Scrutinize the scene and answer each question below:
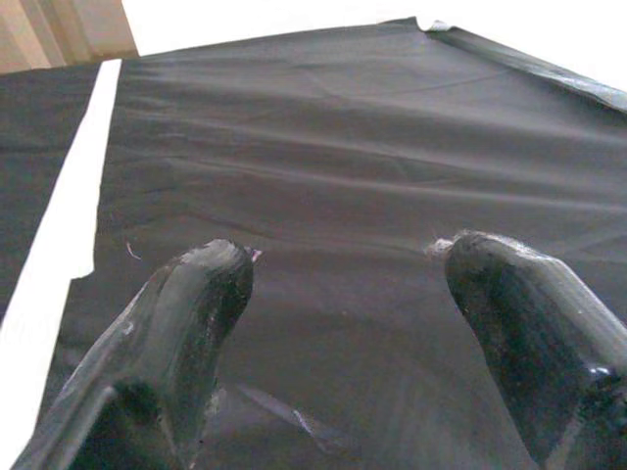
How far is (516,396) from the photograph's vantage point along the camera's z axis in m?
0.07

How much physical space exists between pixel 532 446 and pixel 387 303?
0.17 m

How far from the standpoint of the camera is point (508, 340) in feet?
0.24

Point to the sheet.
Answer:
(343, 148)

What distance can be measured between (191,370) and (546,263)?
65mm

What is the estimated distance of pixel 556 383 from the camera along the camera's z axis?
63 mm

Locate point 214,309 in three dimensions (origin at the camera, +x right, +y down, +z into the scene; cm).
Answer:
(-1.9, 1.4, 7.4)

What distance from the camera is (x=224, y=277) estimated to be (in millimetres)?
80

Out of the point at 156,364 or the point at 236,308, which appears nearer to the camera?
the point at 156,364

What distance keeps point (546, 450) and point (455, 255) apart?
43 mm

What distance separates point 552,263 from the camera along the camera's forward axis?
2.85 inches

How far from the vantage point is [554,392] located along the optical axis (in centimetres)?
6.3

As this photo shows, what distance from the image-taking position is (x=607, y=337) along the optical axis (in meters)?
0.06

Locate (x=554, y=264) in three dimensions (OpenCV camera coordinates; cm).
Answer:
(4.3, 0.6, 7.2)

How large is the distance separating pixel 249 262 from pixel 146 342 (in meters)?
0.04

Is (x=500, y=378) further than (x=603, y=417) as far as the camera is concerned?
Yes

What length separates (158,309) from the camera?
0.214ft
